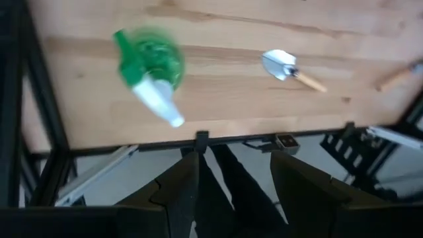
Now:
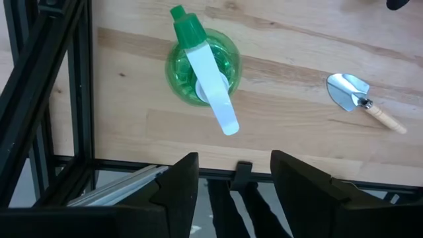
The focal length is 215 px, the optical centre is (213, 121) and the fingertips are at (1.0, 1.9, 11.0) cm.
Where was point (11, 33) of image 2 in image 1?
out of view
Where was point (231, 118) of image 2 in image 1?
[175, 116]
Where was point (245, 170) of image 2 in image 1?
[203, 138]
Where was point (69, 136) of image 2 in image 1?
[40, 136]
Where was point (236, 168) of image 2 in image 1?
[195, 137]
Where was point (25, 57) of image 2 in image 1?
out of view
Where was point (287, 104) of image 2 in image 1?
[231, 81]
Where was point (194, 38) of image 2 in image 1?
[135, 77]
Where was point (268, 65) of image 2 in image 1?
[210, 50]
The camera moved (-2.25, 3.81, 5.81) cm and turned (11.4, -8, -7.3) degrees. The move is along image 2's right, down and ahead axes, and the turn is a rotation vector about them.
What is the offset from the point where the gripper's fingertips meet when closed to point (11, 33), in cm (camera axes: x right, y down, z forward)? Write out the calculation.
Match in image 1: out of view, so can't triangulate
Depth ≈ 20.1 cm
Right of the camera ≈ -19.1 cm
Down from the camera ≈ -8.3 cm
From the fingertips = (right, down, depth) − fingertips = (-19.1, -8.3, 20.1) − (1.0, 1.9, 11.0) = (-20.1, -10.2, 9.1) cm
Between the fingers? no
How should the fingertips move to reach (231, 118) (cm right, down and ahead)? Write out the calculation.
Match in image 1: (175, 116)
Lens distortion: small
Corrected for the turn = (175, 116) rotated by (-11.4, 8, 7.3) degrees = (203, 156)
Shift in y = 156 − 118 = 38 px
Pixels from centre = 156 − 121 = 35 px
Depth = (focal length × move down − pixels from centre × move ahead) / shift = (215 × 3.81 − 35 × 5.81) / 38 = (819.15 − 203.35) / 38 = 615.8 / 38 = 16.2 cm
Right of the camera = (x − centre x) × depth / focal length = (231 − 213) × 16.2 / 215 = 1.4 cm
Down from the camera = (y − centre y) × depth / focal length = (118 − 121) × 16.2 / 215 = -0.2 cm
From the fingertips = (right, down, depth) − fingertips = (1.4, -0.2, 16.2) − (1.0, 1.9, 11.0) = (0.4, -2.1, 5.2) cm
Between the fingers? no
